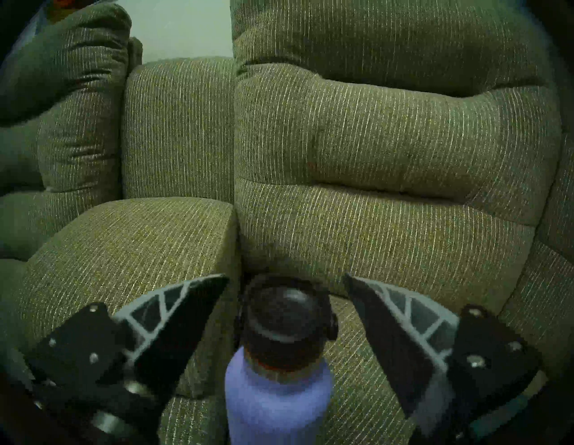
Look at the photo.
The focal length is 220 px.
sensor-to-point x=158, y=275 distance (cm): 24
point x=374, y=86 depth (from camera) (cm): 36
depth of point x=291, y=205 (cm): 42
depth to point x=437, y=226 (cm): 35
